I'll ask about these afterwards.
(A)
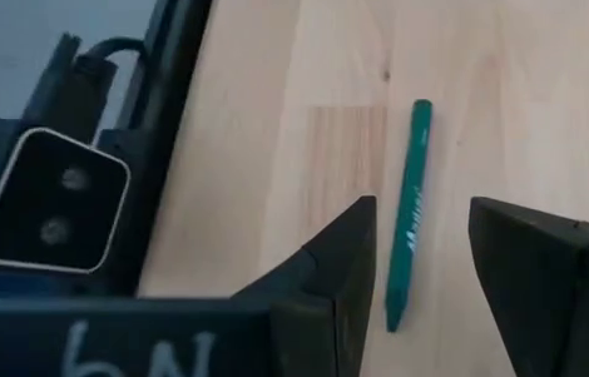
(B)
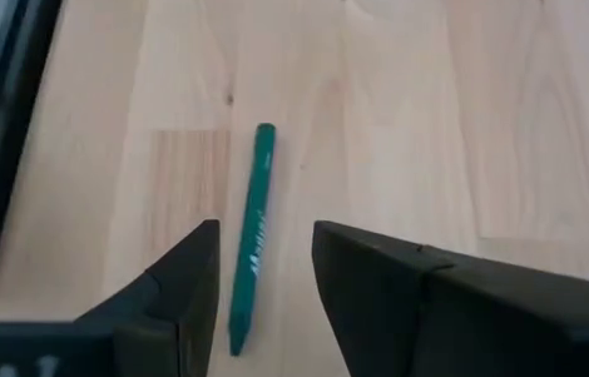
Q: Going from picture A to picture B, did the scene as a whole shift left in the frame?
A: Yes.
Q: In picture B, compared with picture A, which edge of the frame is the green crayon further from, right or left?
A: Right.
